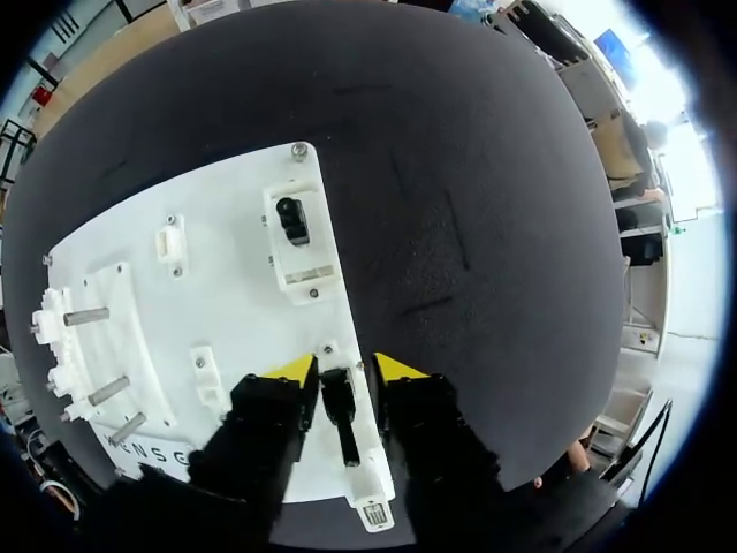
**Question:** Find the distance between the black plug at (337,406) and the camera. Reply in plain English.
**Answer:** The black plug at (337,406) appears at a camera distance of 104 mm.

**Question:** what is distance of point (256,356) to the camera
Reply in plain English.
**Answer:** The camera is separated from point (256,356) by 124 mm.

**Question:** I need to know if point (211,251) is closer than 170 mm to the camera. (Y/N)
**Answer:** Y

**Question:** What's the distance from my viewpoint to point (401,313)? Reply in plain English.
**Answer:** The z-distance from the camera to point (401,313) is 147 mm.

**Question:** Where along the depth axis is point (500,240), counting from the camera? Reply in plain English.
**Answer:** The estimated depth of point (500,240) from the camera is 161 mm.

